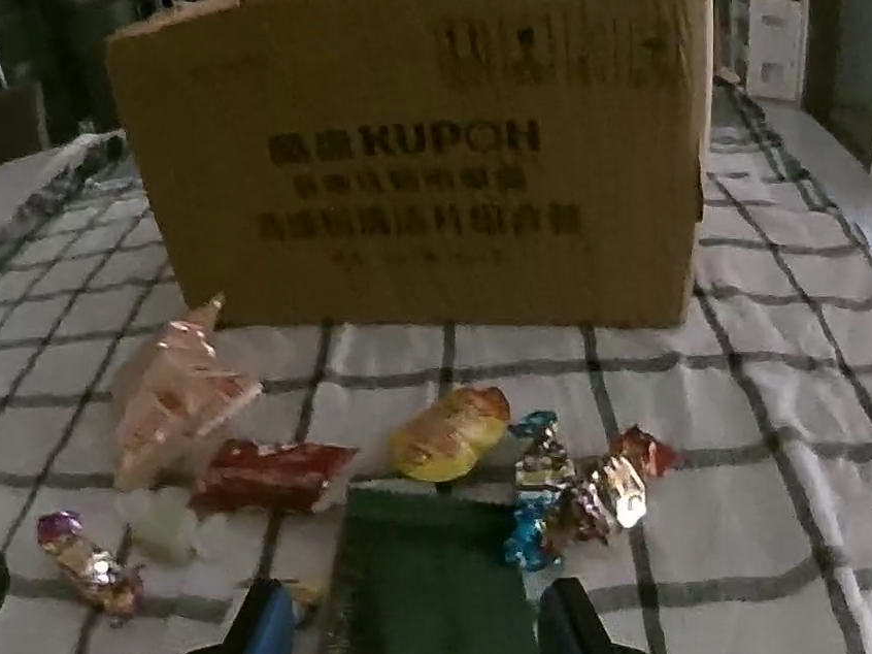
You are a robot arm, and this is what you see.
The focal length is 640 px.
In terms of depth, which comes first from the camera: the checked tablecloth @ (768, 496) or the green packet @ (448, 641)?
The green packet is the nearer one.

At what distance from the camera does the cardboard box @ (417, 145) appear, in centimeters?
Its depth is about 21.5 cm.

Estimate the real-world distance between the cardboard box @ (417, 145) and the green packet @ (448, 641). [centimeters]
My estimate is 16.7 cm.

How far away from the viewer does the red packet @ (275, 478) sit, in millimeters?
It's about 202 mm away.

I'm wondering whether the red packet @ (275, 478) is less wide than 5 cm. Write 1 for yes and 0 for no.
1

